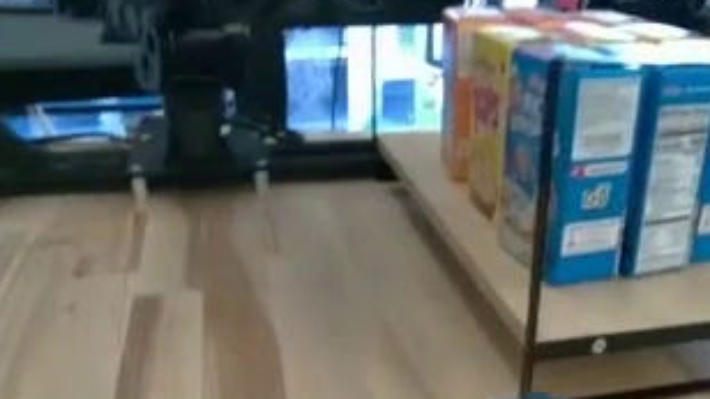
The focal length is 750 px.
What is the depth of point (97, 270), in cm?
52.9
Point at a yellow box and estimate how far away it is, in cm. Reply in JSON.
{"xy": [494, 40], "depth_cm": 47.0}
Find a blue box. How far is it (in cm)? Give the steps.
Pixel: (683, 86)
Opposite edges: (654, 270), (686, 65)
Apparent size = √((686 - 654)² + (270 - 65)²) = 207 px
Real size ≈ 11.8 cm
Distance = focal length · real size / apparent size = 750 · 11.8 / 207 = 42.8 cm
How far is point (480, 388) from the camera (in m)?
0.416
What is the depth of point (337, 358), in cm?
43.8
